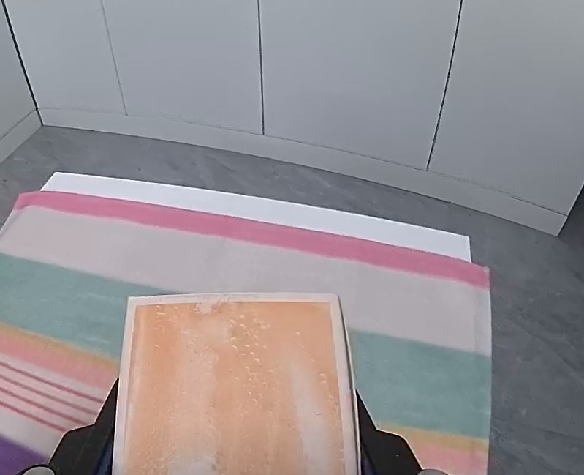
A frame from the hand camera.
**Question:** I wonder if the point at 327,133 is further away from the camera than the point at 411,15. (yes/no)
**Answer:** Yes

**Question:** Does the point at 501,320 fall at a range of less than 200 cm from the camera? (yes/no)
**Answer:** Yes

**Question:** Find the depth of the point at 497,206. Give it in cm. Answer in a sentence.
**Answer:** The point at 497,206 sits about 118.5 cm away.

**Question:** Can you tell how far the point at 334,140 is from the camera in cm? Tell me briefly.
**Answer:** About 122.2 cm.

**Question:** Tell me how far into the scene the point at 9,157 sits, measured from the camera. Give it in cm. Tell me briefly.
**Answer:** Approximately 136.2 cm.

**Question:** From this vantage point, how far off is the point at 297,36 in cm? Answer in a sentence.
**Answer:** The camera is 103.3 cm from the point at 297,36.

